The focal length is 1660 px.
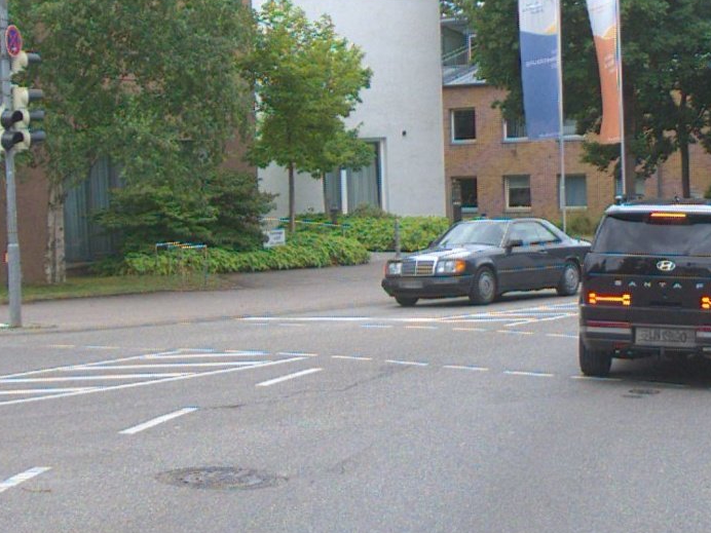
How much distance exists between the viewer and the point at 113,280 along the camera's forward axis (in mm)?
34087

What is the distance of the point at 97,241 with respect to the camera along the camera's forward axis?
37.4m

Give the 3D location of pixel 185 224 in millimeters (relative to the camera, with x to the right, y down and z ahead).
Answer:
(-3652, -872, 35681)

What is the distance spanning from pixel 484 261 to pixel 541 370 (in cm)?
982

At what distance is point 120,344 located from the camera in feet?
66.2

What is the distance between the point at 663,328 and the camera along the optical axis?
1517 centimetres

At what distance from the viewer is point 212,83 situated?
2972 centimetres

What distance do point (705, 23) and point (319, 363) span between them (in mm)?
35355

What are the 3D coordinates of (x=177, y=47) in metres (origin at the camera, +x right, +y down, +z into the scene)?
(-3.20, -3.75, 29.82)

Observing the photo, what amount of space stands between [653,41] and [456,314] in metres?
27.0

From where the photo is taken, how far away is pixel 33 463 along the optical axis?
35.1 feet

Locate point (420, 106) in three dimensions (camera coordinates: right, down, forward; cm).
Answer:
(201, -472, 5131)

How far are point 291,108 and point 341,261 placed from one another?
3727 mm

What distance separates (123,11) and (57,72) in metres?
1.54

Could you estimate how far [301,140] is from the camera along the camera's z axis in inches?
1534

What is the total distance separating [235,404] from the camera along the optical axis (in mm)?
13833

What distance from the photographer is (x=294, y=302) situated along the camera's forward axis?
28234 mm
